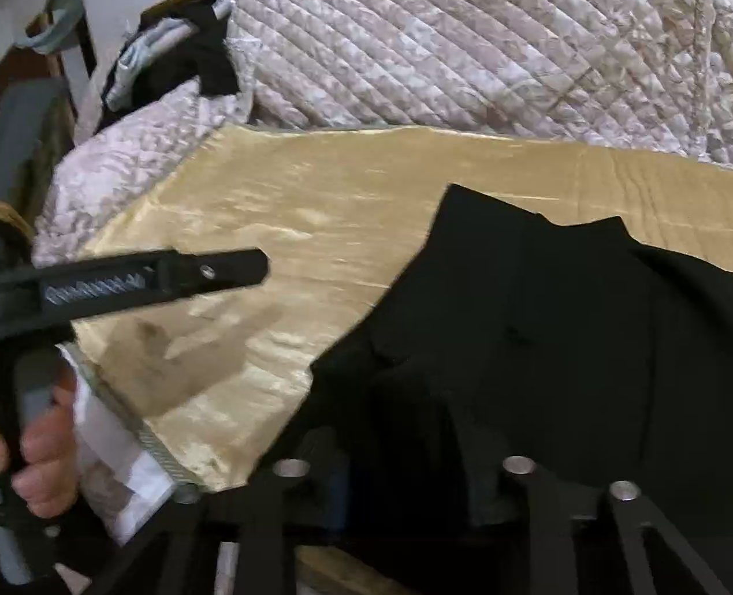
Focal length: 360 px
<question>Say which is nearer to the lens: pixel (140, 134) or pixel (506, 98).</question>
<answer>Pixel (506, 98)</answer>
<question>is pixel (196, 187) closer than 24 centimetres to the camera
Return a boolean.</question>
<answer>False</answer>
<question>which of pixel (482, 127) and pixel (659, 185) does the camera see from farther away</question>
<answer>Pixel (482, 127)</answer>
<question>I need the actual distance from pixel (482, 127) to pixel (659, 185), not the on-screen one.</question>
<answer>27.0 centimetres</answer>
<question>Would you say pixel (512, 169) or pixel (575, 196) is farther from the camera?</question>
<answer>Pixel (512, 169)</answer>
